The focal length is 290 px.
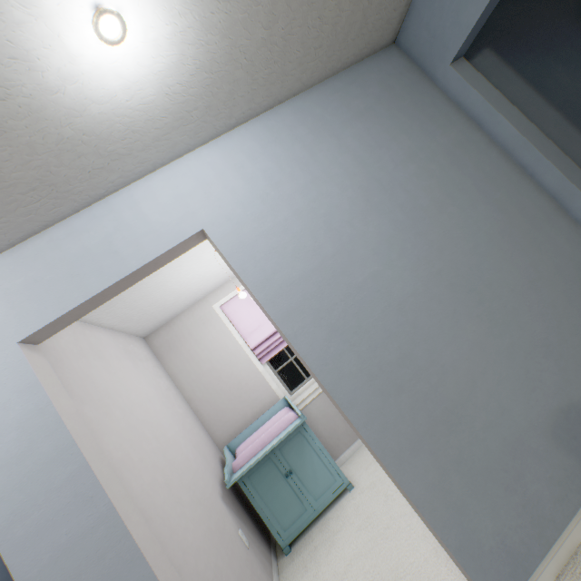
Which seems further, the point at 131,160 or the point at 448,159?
the point at 448,159

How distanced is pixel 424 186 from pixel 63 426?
2.04 meters

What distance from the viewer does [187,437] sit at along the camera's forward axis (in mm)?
2580

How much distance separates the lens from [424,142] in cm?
170

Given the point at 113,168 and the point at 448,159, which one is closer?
the point at 113,168

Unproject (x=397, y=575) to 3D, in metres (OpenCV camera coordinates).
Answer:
(0.61, 1.63, 1.67)

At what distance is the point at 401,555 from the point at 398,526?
0.70 feet

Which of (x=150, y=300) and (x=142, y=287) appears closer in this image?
(x=142, y=287)

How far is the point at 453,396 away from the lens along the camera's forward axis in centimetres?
133

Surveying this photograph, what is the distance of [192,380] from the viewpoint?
3.31 meters

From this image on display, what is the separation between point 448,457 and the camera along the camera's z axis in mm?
1264

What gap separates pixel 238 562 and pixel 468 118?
3208mm

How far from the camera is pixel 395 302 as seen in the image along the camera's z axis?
142cm

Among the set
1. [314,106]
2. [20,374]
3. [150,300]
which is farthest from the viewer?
[150,300]

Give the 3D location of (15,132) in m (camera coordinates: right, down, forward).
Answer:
(-0.91, -0.52, 0.96)

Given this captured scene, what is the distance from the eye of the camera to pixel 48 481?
1094 mm

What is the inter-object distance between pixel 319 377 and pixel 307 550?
2.07 metres

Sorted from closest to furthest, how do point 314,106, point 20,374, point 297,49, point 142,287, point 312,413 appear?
point 20,374 → point 297,49 → point 314,106 → point 142,287 → point 312,413

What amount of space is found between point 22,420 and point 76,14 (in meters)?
1.40

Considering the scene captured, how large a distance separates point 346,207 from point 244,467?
2271 mm

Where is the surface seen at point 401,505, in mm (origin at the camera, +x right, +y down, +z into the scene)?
(807, 1558, 2107)

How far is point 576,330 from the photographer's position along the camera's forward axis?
1.48 meters

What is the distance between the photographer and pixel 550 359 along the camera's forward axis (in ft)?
4.69
